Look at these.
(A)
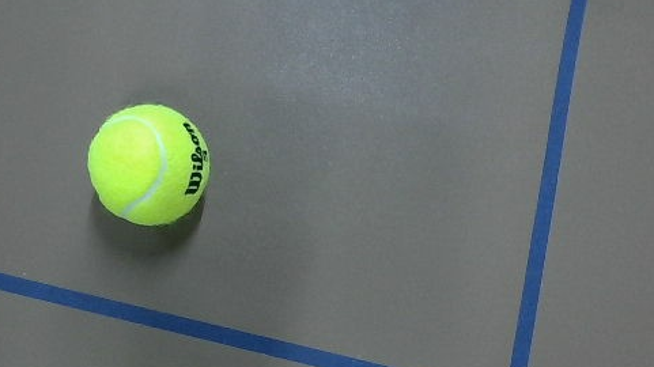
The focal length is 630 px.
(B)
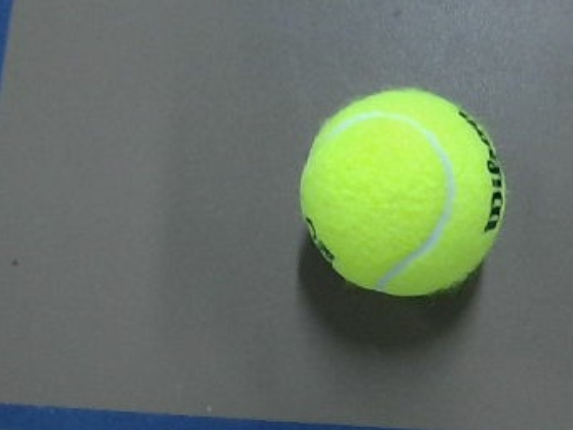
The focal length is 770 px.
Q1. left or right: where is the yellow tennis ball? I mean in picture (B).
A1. right

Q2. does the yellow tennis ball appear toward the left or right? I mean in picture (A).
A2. left

